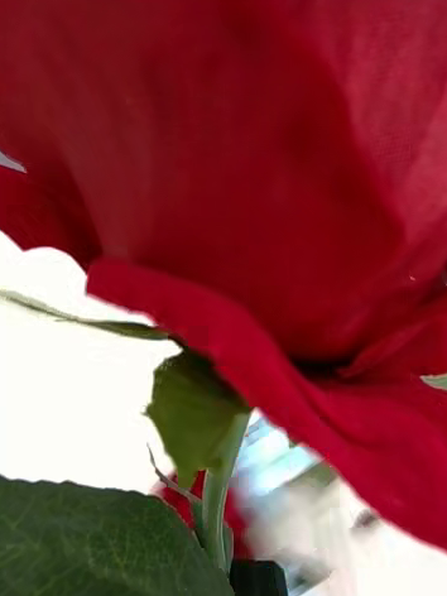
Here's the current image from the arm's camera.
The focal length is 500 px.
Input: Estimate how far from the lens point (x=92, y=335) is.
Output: 46.6 cm.
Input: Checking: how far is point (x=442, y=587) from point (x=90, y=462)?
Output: 44.4 cm.
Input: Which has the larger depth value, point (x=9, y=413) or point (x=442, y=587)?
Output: Point (x=442, y=587).
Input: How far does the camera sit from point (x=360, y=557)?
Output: 50.9 cm.
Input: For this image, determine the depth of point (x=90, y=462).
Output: 40.4 cm.
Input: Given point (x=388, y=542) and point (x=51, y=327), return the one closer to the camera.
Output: Point (x=51, y=327).
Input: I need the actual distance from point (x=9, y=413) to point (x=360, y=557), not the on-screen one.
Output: 38.6 cm.
